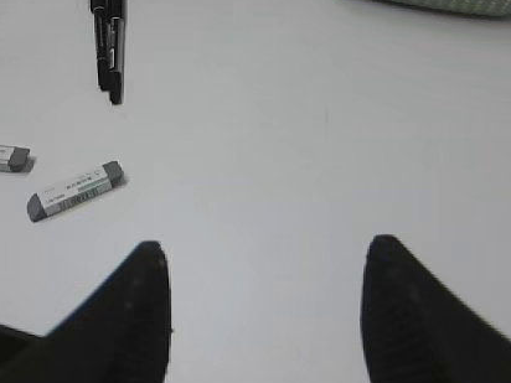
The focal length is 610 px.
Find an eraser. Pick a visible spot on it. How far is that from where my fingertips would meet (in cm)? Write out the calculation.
Where the fingertips would meet: at (269, 287), depth: about 12.1 cm
Eraser: at (97, 181), depth: about 39.5 cm
Ahead = object depth - fingertip depth = 39.5 - 12.1 = 27.4 cm
Right of the fingertips: about -11.4 cm
Down from the fingertips: about -1.1 cm
Straight-line distance = sqrt(ahead^2 + right^2 + down^2) = sqrt(27.4^2 + (-11.4)^2 + (-1.1)^2) = 29.7 cm
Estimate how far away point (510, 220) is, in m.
0.384
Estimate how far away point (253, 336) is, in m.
0.340
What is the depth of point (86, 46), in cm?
48.6
